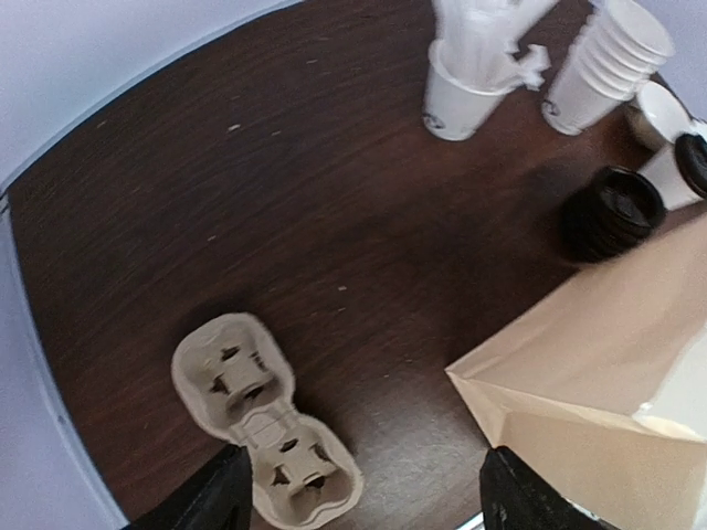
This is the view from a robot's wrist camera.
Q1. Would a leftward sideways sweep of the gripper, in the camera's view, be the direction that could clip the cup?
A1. no

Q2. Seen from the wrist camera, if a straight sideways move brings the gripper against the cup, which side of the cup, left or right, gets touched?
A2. left

